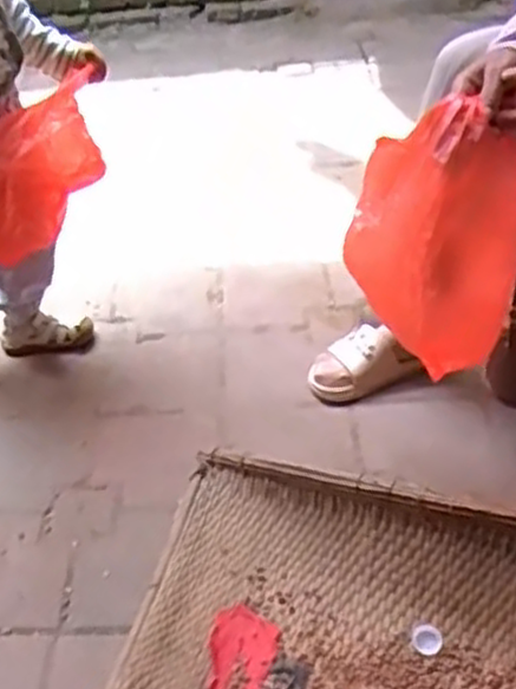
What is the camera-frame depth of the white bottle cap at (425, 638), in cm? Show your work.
Edge pixels: (427, 623), (427, 657)
Physical size across the view ≈ 3.8 cm
Apparent size = 657 − 623 = 34 px
Focal length ≈ 850 px
Depth = focal length × physical size ÷ apparent size = 850 × 3.8 ÷ 34 = 95.0 cm
